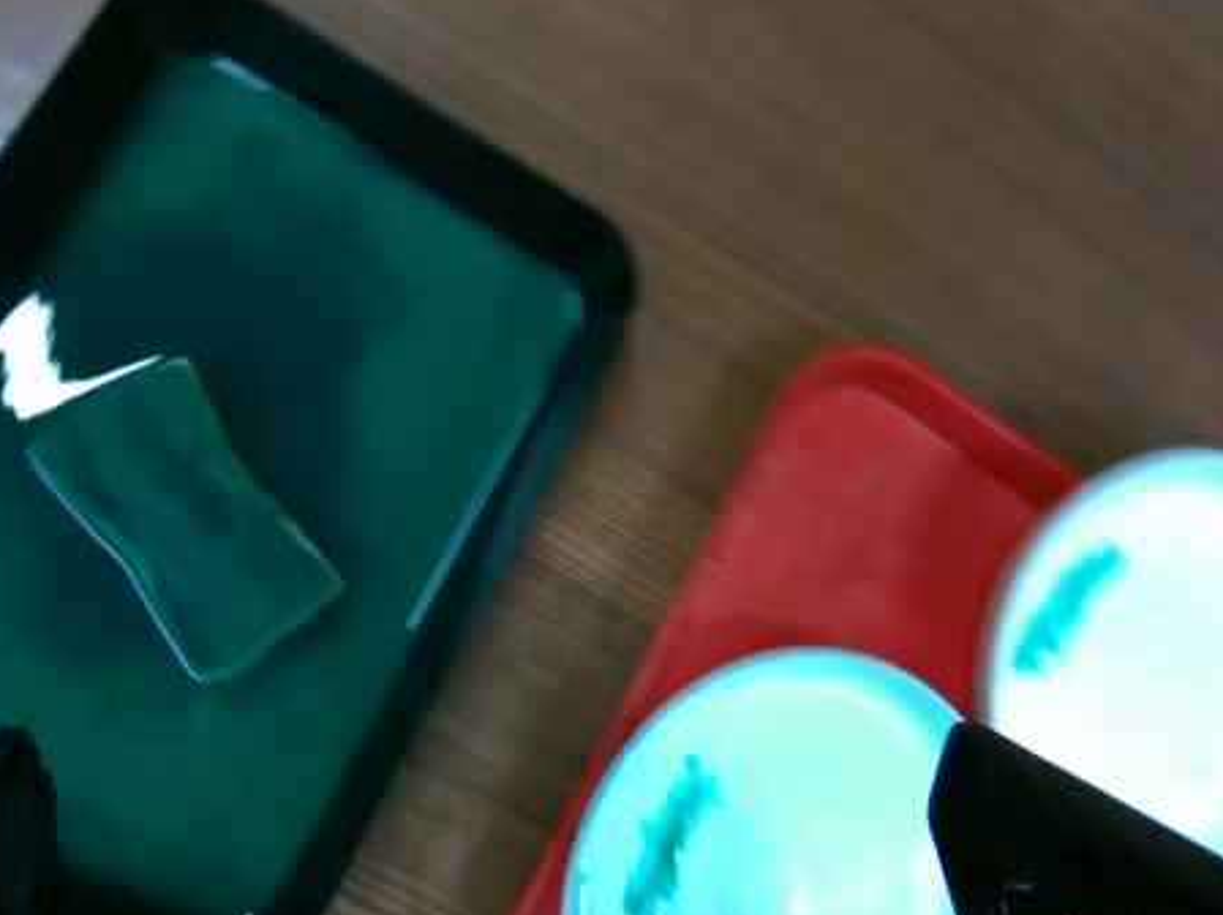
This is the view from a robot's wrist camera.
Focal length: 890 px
Question: To pick up the green sponge, how wide is it across? In metres, please.
Answer: 0.048 meters

Question: Quick question, how long is the green sponge? In metres, please.
Answer: 0.100 meters

Question: Farther one, the dark green tray at (x=181, y=23) or the red tray at (x=894, y=488)?
Answer: the red tray

Question: how far away is the green sponge from the camera in this shot
In metres, please.
Answer: 0.282 meters

